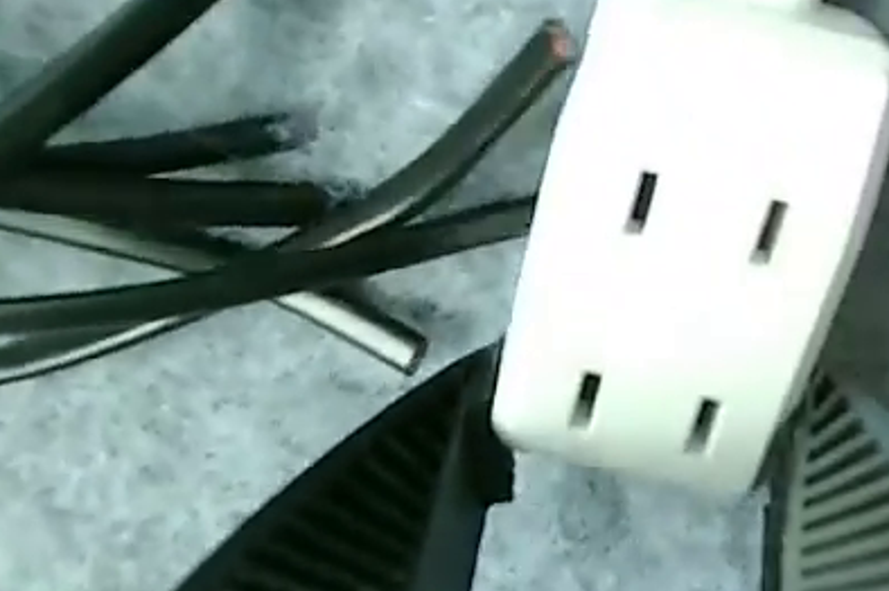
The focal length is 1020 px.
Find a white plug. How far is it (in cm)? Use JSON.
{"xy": [734, 104], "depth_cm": 9.3}
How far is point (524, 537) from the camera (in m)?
0.14
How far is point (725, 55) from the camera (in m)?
0.09
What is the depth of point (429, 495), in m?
0.10
